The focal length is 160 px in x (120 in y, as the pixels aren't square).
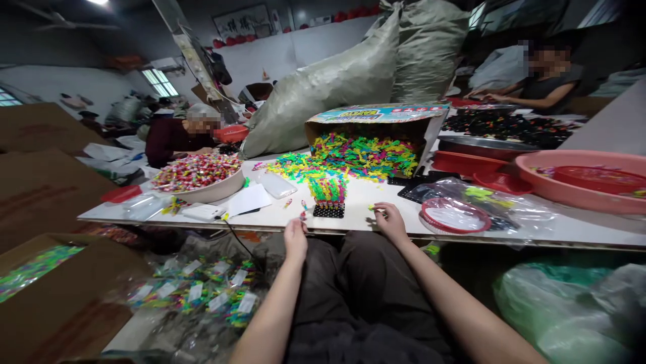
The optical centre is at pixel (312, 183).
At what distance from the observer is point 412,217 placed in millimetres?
471

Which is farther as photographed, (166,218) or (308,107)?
(308,107)

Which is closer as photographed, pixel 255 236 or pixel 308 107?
pixel 308 107

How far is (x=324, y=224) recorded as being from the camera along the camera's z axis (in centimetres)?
47.9

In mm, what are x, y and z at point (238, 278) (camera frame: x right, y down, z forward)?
(-351, 604, 754)

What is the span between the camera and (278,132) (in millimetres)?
868

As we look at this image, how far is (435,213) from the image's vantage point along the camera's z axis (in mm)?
445

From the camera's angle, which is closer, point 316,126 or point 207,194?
point 207,194

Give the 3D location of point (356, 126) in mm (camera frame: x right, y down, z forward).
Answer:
(219, -370, 787)

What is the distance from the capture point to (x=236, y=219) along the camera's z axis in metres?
0.543

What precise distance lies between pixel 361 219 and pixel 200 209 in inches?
22.83

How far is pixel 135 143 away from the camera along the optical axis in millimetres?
2434

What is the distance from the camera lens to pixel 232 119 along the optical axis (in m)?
1.666

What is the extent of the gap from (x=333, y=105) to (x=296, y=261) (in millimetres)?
927

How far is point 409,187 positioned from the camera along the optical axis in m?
0.587

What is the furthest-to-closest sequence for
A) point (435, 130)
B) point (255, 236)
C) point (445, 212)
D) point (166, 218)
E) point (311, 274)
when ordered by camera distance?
point (255, 236), point (166, 218), point (435, 130), point (445, 212), point (311, 274)

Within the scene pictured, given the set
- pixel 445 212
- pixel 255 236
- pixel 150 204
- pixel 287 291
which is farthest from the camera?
pixel 255 236

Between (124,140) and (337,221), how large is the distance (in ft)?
11.208

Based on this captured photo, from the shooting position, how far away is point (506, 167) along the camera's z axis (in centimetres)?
56.6

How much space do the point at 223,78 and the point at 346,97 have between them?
1.241m

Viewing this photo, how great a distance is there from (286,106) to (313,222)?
757 millimetres

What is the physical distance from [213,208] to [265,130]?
1.863ft

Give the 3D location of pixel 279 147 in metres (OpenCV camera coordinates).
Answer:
(-0.202, -0.285, 0.982)
